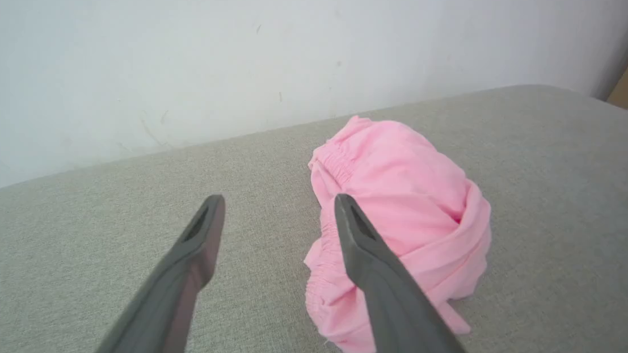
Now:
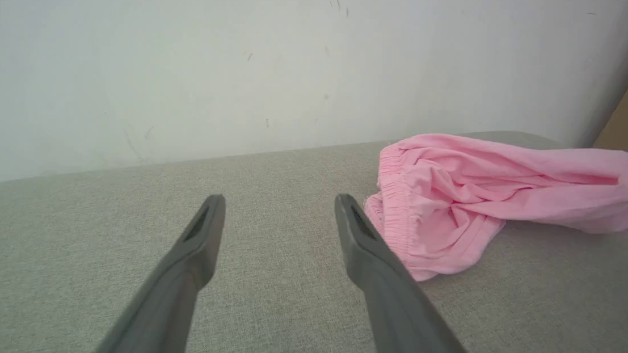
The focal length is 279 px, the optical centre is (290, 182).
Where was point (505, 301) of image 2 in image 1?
[540, 259]
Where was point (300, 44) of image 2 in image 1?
[310, 10]
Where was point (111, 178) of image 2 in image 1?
[139, 167]
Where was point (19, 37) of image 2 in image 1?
[23, 31]
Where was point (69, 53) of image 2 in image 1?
[76, 43]
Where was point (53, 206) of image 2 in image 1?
[91, 200]
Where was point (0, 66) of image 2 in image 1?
[8, 63]
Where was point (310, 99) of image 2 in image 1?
[322, 67]
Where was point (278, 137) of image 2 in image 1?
[292, 110]
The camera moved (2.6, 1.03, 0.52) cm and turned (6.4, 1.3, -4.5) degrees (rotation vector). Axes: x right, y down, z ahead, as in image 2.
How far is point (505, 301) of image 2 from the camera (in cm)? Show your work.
In image 1: (540, 259)
Lens distortion: too large to triangulate
Estimated depth ~ 20.7 cm
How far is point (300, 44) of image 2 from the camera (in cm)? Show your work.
In image 1: (310, 10)
Lens distortion: small
Without the rotation = (310, 10) rotated by (-6.4, -1.3, 4.5) degrees = (314, 52)
Disparity in x = 314 - 300 = 14 px
Pixels from centre = 314 - 290 = 24 px
Depth = (focal length * move right - pixels from centre * move ahead) / disparity = (279 * 2.6 - 24 * 0.52) / 14 = (725.4 - 12.48) / 14 = 712.92 / 14 = 50.9 cm
